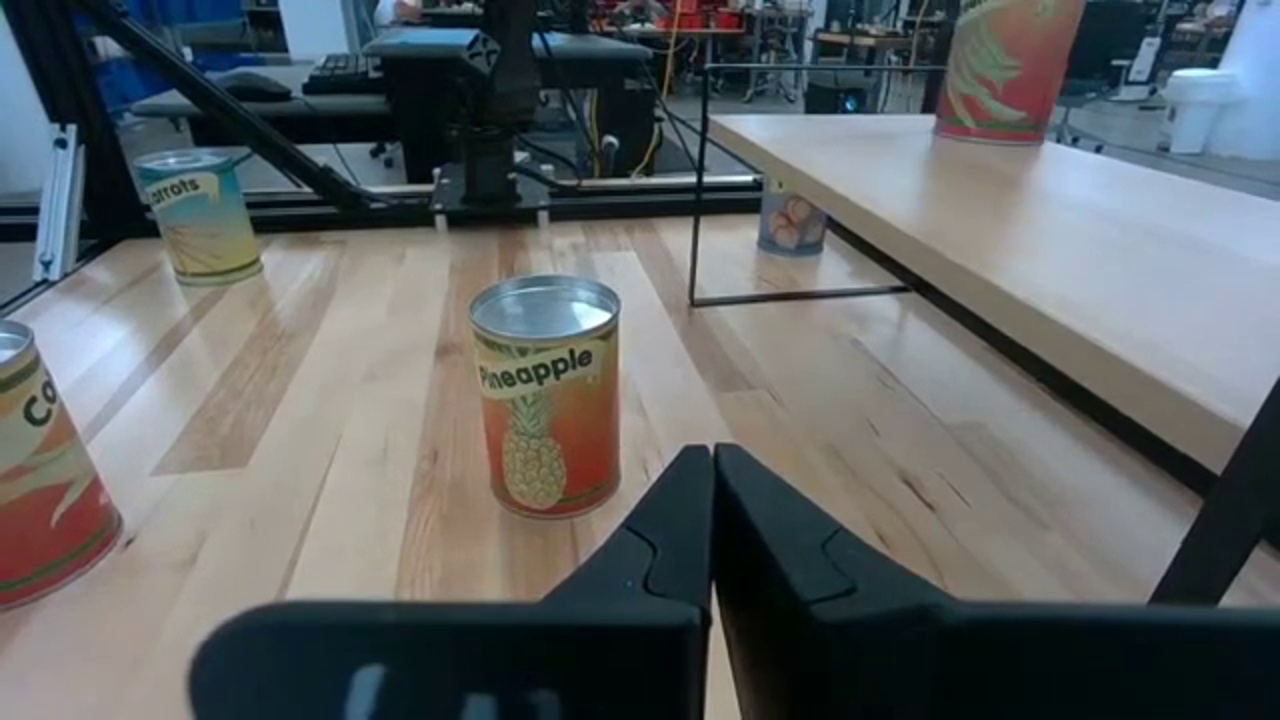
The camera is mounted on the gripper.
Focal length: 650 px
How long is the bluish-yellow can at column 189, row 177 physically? ~11.1 centimetres
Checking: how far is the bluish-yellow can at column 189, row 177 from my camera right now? ~52.1 centimetres
